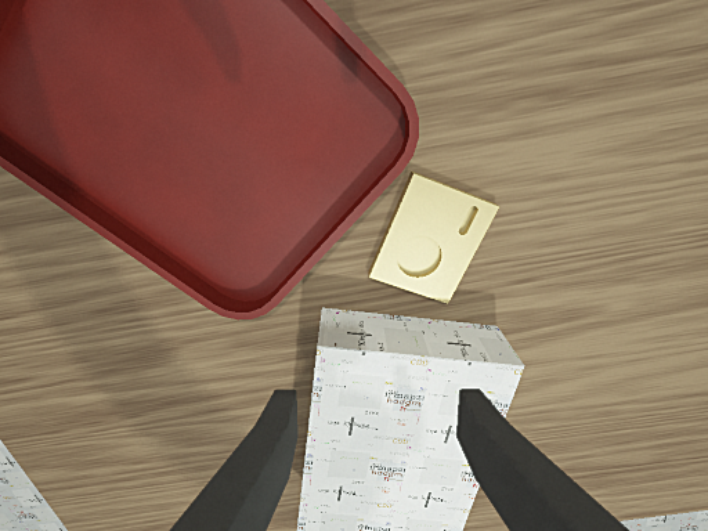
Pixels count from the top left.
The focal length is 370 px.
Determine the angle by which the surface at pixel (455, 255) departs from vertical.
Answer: 90 deg
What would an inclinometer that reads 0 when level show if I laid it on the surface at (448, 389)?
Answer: 0 deg
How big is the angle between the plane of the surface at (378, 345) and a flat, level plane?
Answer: 89 deg
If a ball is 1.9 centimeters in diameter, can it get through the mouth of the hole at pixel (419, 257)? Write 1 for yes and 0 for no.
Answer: 1
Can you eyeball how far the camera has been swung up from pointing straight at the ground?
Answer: 23 deg
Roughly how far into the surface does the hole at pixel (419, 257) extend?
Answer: 0.5 centimeters
